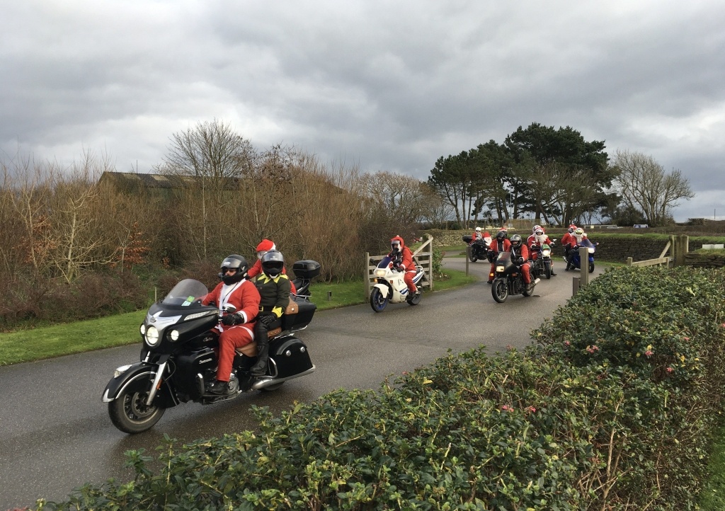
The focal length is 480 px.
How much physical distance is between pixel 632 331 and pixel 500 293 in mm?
9609

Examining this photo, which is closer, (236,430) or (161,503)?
(161,503)

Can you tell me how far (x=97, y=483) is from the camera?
3.93 m

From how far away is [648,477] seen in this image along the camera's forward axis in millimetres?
3039

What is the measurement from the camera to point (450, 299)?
14344 millimetres

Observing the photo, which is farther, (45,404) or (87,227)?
(87,227)

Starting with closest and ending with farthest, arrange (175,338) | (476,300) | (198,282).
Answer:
(175,338) → (198,282) → (476,300)

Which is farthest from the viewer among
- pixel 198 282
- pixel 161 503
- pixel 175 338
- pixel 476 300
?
pixel 476 300

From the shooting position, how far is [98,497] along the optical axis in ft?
5.98

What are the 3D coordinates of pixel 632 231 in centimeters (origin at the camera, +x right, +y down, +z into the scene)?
(2092, -184, 3712)

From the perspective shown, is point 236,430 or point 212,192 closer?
point 236,430

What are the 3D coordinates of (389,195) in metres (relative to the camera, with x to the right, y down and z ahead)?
(2.56, -5.61, 44.97)

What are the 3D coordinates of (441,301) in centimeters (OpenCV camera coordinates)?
(231, 135, 1401)

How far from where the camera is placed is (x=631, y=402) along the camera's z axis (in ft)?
9.86

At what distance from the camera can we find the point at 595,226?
5088 cm

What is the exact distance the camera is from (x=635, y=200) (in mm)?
51844

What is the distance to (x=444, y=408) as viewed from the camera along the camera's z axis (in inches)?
102

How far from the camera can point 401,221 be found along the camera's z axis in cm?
2405

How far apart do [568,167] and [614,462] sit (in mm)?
58605

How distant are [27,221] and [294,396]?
12.2m

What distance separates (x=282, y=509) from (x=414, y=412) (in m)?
0.91

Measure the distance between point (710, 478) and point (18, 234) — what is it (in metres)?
16.1

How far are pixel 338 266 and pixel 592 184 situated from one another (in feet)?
151
